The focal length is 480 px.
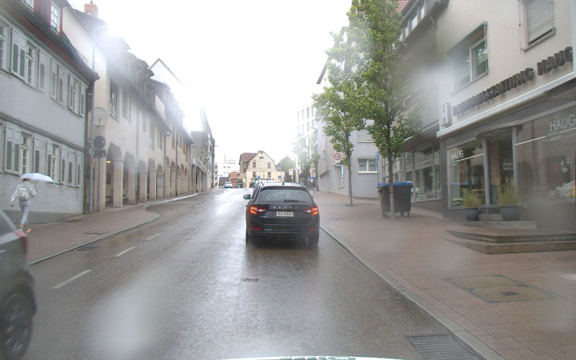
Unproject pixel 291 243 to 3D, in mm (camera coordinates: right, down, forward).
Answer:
(-36, 1390, 10627)

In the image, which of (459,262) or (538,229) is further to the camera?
(538,229)

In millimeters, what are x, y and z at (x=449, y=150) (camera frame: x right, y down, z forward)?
(5654, -902, 17458)

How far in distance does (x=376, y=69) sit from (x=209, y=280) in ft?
41.6

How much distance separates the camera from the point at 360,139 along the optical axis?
44.2m

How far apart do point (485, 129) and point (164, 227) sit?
35.6 ft

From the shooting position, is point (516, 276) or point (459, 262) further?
point (459, 262)

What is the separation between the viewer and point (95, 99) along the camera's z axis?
81.0ft

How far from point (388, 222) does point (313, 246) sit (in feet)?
21.9

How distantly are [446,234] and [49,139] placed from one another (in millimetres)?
14192

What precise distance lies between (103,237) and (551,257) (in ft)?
37.1

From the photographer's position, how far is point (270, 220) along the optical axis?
10.6 m

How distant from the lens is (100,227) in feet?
55.0

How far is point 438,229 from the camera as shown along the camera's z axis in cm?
1341

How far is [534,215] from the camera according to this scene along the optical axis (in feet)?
41.1

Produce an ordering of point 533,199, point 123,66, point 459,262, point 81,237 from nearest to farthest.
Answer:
point 459,262 → point 533,199 → point 81,237 → point 123,66

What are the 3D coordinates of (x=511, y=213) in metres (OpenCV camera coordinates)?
(5.73, 0.90, 12.67)

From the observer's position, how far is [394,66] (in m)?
19.2

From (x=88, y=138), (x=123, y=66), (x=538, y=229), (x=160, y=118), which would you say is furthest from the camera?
(x=160, y=118)

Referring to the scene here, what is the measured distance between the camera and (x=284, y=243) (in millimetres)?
10595

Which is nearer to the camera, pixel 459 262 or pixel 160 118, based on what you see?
pixel 459 262

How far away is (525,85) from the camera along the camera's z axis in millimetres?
12955

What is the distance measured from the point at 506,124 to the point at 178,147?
139 ft
